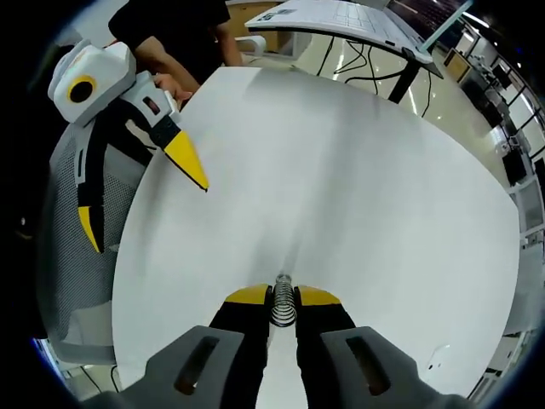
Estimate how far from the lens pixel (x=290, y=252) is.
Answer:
Approx. 0.199 m.
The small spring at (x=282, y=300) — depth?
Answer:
Approx. 0.099 m.
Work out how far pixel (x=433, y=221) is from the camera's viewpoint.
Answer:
Approx. 0.206 m.
